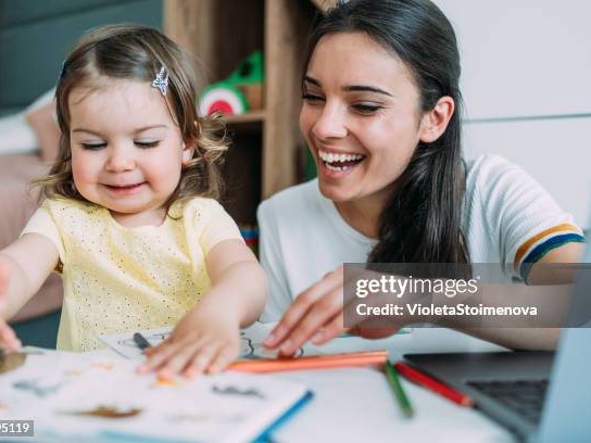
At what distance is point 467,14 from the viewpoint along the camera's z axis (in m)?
1.49

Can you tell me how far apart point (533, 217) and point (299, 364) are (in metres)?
0.65

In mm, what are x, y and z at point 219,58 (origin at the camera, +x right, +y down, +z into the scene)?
(-282, -609, 2239)

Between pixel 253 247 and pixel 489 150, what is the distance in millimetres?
737

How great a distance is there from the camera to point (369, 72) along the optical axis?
1002 millimetres

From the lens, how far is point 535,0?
1.46m

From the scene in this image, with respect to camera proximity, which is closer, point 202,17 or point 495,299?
point 495,299

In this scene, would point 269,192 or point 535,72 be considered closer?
point 535,72

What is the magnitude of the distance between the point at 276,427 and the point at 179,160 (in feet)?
1.79

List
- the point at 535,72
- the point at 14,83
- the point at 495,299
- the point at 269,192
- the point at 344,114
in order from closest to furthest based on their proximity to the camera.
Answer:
the point at 495,299
the point at 344,114
the point at 535,72
the point at 269,192
the point at 14,83

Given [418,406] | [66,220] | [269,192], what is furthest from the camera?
[269,192]

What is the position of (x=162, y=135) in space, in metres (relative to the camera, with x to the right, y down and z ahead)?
(-0.18, -0.12, 0.82)

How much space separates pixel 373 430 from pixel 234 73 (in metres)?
1.89

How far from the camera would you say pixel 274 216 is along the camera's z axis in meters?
1.31

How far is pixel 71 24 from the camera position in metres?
2.95

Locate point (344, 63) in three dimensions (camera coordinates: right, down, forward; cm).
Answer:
(8, -26, 101)

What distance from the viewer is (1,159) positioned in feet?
7.61

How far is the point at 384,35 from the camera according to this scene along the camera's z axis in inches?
40.1

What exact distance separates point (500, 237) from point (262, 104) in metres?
1.08

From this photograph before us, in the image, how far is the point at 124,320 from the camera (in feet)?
2.74

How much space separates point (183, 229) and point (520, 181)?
0.62 meters

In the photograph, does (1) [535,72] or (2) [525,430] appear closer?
(2) [525,430]

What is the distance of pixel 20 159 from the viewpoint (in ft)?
7.69
